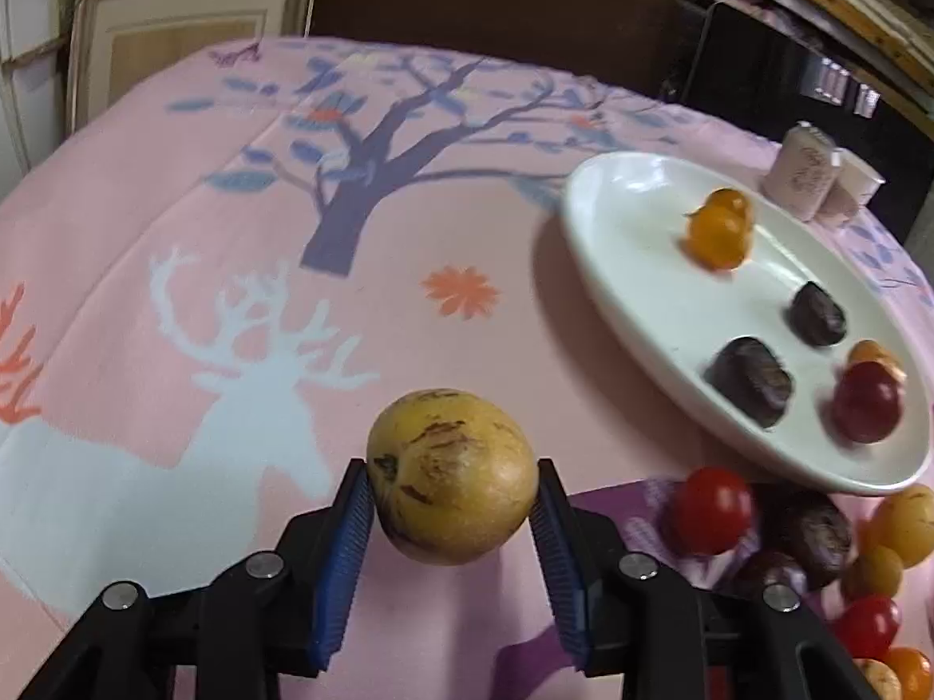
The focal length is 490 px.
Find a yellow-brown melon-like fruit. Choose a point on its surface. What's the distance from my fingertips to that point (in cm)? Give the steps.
Where the fingertips would meet: at (447, 481), depth ~ 13.1 cm
Yellow-brown melon-like fruit: at (452, 475), depth ~ 9.5 cm
Forward = object depth - fingertip depth = 9.5 - 13.1 = -3.6 cm
Right of the fingertips ~ 0.1 cm
Down from the fingertips ~ -1.1 cm
Total distance = sqrt(forward**2 + right**2 + down**2) = sqrt((-3.6)**2 + 0.1**2 + (-1.1)**2) = 3.8 cm
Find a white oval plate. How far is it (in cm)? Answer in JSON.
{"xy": [624, 202], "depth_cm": 27.3}
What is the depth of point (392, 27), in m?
0.903
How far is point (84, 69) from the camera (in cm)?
81.4
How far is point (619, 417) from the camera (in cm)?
18.6
